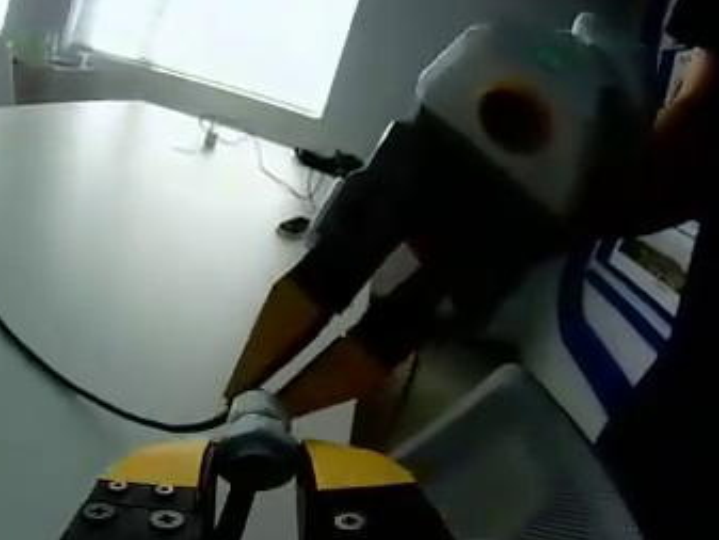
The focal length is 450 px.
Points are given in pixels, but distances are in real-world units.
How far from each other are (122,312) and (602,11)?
8.445ft

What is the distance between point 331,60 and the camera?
7.188 ft

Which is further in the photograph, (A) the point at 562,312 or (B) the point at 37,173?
(A) the point at 562,312

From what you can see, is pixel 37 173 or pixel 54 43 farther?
pixel 54 43

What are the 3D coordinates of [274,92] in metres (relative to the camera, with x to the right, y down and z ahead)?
(-0.435, -0.958, 2.274)

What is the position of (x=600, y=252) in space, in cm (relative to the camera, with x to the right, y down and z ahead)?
(117.0, -6.0, 194.5)

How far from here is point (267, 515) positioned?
303 millimetres

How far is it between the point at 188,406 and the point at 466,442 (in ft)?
0.793

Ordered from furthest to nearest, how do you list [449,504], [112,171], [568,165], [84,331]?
1. [112,171]
2. [84,331]
3. [449,504]
4. [568,165]

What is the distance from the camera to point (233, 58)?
7.306ft

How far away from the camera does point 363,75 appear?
6.948 ft

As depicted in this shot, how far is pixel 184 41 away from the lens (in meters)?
2.208

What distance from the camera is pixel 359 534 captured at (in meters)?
0.075

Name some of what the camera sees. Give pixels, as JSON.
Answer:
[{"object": "cable gland", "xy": [252, 442]}]

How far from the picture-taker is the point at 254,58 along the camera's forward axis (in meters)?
2.218

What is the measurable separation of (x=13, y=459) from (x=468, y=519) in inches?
13.18

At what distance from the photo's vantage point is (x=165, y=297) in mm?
511

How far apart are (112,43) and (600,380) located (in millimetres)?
3188
